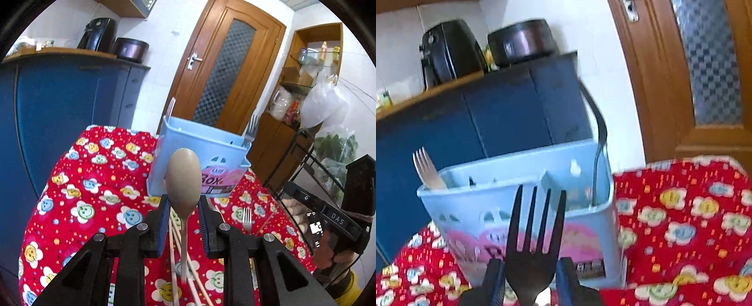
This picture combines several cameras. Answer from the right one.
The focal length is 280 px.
Of the two, the steel fork seen at (532, 269) and the spot at (710, 22), the one nearest the camera is the steel fork seen at (532, 269).
The z-distance from the camera to the spot at (381, 210) is 58.5 centimeters.
The spot at (614, 143) sits 156.0 centimeters from the camera.
Of the spot at (688, 113) and the spot at (487, 140), the one nearer the lens is the spot at (487, 140).
The camera's distance to the spot at (673, 231) comes out to 30.7 centimeters.
